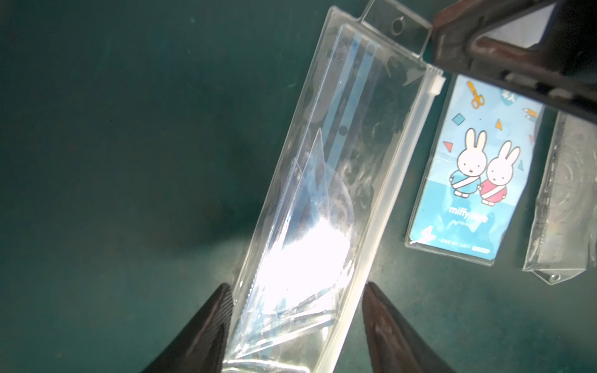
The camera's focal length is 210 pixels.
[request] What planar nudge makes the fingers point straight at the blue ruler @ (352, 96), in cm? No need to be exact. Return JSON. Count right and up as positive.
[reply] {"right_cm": 4, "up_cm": 7}
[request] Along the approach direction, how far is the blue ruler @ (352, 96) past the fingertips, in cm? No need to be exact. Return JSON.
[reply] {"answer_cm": 8}
